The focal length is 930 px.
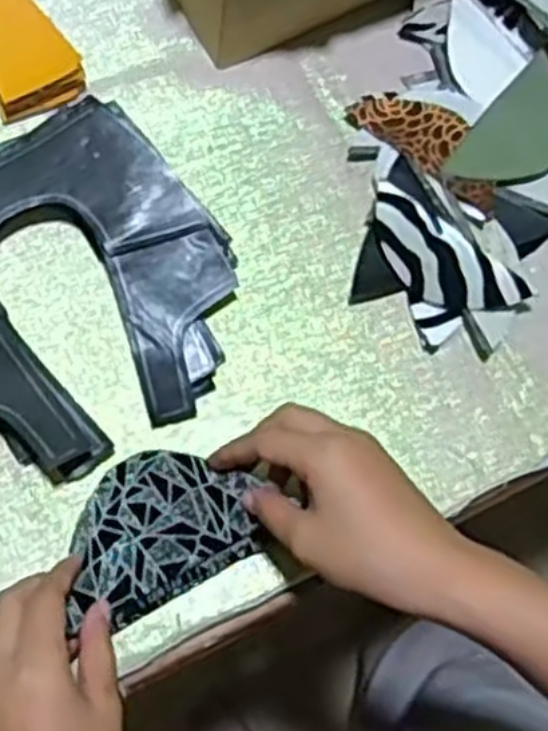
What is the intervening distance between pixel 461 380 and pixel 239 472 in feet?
0.478

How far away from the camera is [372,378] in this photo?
1.788 ft

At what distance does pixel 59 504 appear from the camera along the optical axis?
51.0 centimetres

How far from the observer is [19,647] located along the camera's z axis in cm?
40.8

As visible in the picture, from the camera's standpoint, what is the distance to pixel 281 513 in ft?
1.492

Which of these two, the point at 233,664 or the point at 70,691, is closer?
the point at 70,691

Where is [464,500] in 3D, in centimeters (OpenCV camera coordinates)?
(10.1, 7.0, 52.9)

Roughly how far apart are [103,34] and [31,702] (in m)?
0.394

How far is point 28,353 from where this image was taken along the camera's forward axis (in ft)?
1.674

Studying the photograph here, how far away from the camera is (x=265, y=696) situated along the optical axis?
1.164 m

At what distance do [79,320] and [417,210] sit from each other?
20.5cm

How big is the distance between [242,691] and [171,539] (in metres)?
0.731

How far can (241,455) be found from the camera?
47.7cm

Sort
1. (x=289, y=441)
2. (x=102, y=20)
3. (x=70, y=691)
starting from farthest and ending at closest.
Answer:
(x=102, y=20) → (x=289, y=441) → (x=70, y=691)

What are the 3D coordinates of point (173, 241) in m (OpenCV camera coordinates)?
(-0.058, -0.071, 0.525)

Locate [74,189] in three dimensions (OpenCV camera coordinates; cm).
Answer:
(-11.4, -10.1, 51.8)

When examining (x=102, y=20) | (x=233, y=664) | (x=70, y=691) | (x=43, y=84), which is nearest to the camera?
(x=70, y=691)

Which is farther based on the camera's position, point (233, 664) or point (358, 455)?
point (233, 664)

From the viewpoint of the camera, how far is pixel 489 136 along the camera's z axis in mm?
572

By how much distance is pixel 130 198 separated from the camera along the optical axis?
20.52 inches

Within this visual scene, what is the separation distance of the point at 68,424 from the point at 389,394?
0.592ft

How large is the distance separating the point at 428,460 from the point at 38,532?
21.6cm

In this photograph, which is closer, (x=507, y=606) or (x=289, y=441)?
(x=507, y=606)
